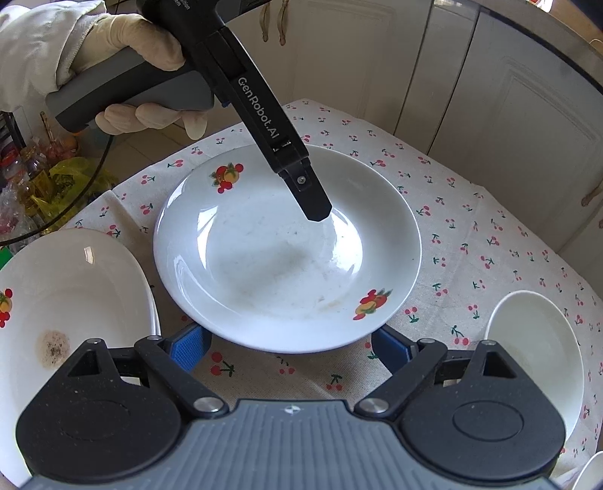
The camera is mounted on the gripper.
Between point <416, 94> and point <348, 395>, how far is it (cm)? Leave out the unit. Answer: 56.4
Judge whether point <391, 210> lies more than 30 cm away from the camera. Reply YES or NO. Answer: NO
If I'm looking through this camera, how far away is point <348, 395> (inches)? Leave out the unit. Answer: 5.9
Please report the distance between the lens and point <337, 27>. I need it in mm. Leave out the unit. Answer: 454
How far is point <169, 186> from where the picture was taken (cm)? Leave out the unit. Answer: 24.8
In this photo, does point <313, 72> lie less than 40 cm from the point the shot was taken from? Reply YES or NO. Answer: NO
